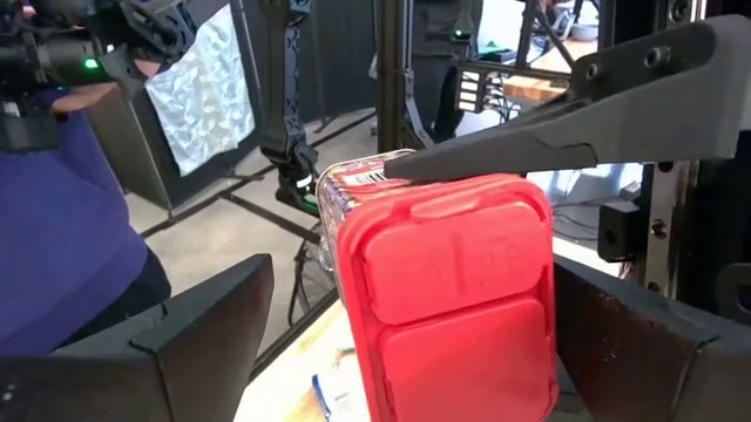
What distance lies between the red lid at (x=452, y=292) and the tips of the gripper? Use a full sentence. The Euclidean distance from the gripper fingertips to the red lid at (x=452, y=292) is 33 mm.
